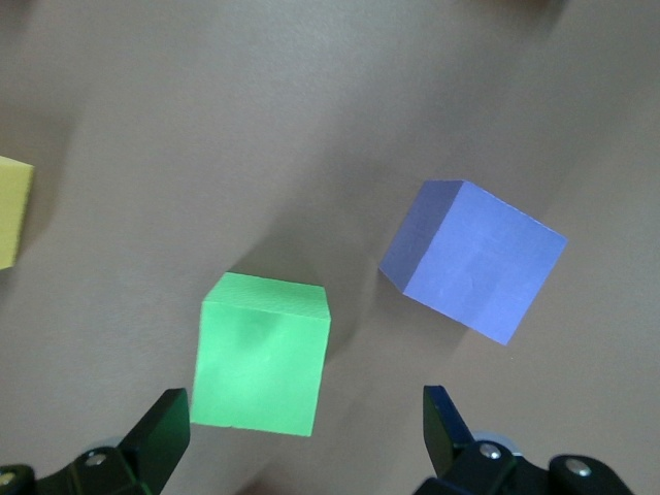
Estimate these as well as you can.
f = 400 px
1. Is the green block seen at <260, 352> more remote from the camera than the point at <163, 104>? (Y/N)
N
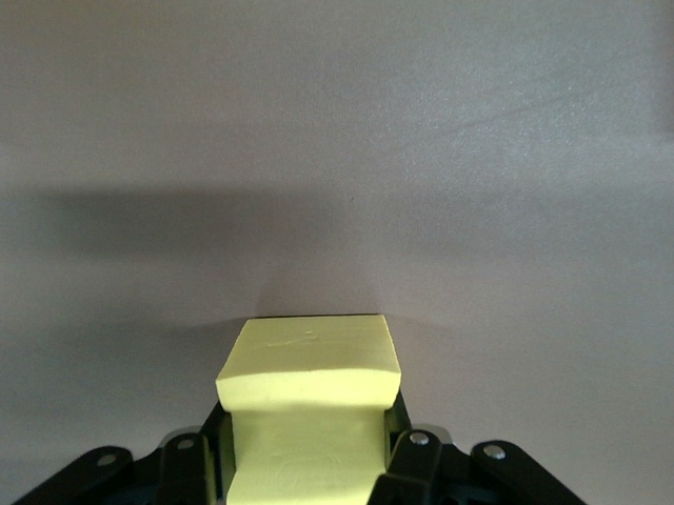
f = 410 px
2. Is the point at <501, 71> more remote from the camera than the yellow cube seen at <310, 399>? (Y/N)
Y
